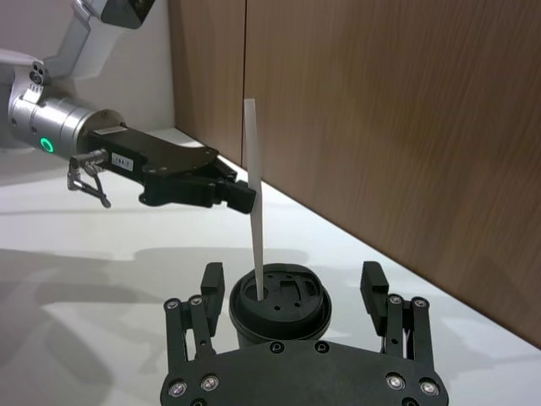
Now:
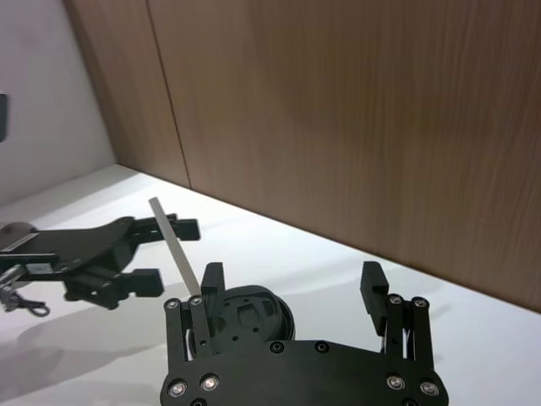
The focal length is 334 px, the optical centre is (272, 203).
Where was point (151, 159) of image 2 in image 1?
[210, 129]
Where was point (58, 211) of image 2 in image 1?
hidden
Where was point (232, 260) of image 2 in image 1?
[271, 243]
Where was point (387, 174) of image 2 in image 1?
[446, 193]
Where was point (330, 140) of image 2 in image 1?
[394, 147]
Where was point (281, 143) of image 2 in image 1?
[343, 140]
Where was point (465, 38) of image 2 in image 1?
out of view
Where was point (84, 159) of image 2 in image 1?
[147, 117]
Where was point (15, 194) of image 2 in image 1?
hidden
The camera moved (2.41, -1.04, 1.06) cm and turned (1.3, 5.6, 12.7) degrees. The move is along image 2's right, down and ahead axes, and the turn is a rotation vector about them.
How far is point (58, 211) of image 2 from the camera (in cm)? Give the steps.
Same point in image 1: hidden, so can't triangulate
Depth by eye ≈ 69.9 cm
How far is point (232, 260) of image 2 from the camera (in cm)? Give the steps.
Same point in image 1: (271, 243)
Lens distortion: small
Corrected for the turn = (271, 243) rotated by (-1.3, -5.6, -12.7) degrees = (248, 254)
Parallax in x = 248 - 232 = 16 px
Pixels from centre = 248 - 272 = -24 px
Depth = (focal length × move right - pixels from centre × move ahead) / parallax = (334 × 2.41 - (-24) × 1.06) / 16 = (804.94 - (-25.44)) / 16 = 830.38 / 16 = 51.9 cm
